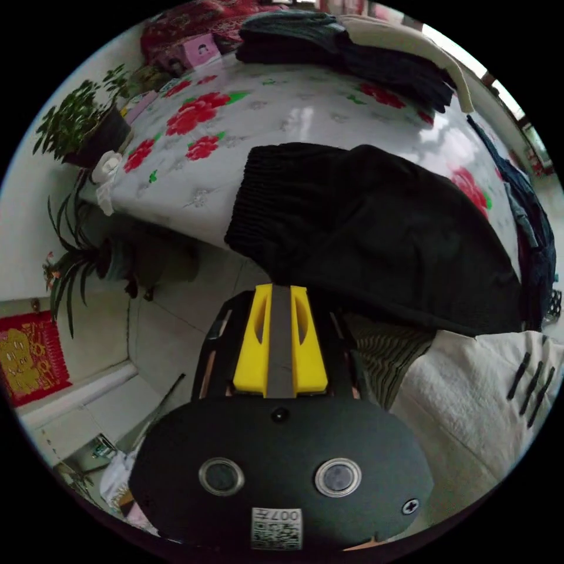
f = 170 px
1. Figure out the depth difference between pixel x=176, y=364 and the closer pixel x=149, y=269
Pixel x=176, y=364 sits 0.389 meters further back.
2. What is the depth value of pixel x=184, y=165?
0.252 meters from the camera.
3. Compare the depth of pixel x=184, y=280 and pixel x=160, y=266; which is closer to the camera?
Pixel x=160, y=266 is nearer.
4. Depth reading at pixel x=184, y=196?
I'd say 0.252 meters.
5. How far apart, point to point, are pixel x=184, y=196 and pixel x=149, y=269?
Approximately 0.729 meters.
